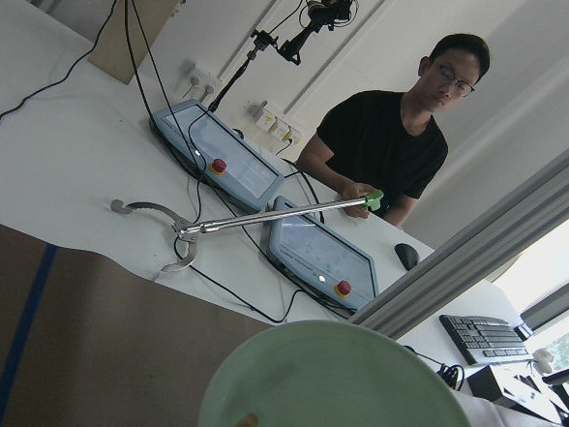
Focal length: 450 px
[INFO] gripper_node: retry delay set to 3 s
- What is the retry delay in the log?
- The retry delay is 3 s.
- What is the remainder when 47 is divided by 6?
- The remainder is 5.
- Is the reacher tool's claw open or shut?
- The claw is open.
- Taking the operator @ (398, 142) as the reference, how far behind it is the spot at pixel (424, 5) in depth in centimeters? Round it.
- 75 centimeters
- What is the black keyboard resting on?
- The keyboard is resting on the white table.
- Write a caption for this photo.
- A man in glasses holds a long reacher tool over a white table in a robotics workspace.
